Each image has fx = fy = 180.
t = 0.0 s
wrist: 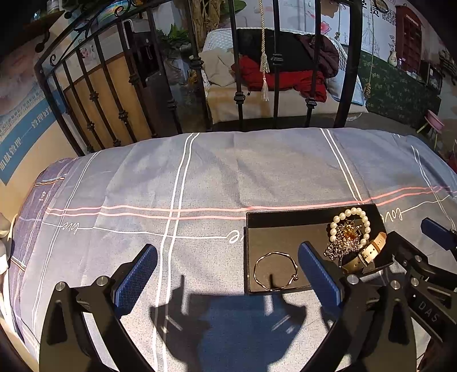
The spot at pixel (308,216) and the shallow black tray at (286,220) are 31 millimeters apart.
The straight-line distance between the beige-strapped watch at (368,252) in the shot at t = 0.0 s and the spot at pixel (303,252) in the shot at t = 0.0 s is 117 millimeters.
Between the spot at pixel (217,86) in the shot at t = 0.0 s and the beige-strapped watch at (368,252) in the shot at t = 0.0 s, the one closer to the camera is the beige-strapped watch at (368,252) in the shot at t = 0.0 s.
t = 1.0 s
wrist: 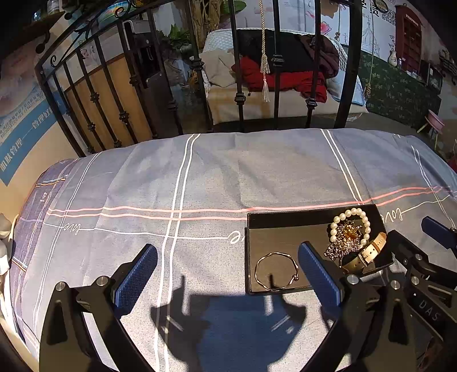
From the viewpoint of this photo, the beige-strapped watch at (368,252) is 140 millimeters away.
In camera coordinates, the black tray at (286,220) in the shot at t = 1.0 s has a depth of 219 millimeters.
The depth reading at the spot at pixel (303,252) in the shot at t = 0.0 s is 101 millimeters.
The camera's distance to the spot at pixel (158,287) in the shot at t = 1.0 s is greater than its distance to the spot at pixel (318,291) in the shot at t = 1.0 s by 113 millimeters.
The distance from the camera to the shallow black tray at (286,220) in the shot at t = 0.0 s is 219 millimeters.
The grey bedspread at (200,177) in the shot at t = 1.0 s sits 296 millimeters from the camera.
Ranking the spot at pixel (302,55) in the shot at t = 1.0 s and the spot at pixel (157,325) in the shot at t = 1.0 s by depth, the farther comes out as the spot at pixel (302,55) in the shot at t = 1.0 s.
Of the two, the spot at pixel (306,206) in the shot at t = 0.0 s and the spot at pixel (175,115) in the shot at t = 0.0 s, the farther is the spot at pixel (175,115) in the shot at t = 0.0 s.
